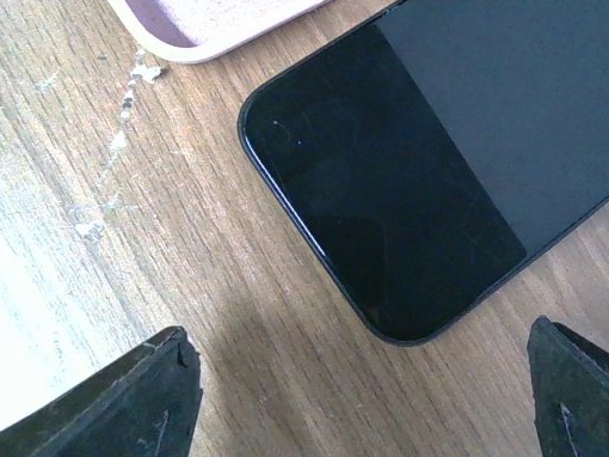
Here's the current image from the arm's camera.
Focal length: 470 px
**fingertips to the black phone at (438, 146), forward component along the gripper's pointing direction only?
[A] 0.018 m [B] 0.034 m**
B

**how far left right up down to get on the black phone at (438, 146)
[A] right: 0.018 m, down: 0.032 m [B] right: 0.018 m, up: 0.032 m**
B

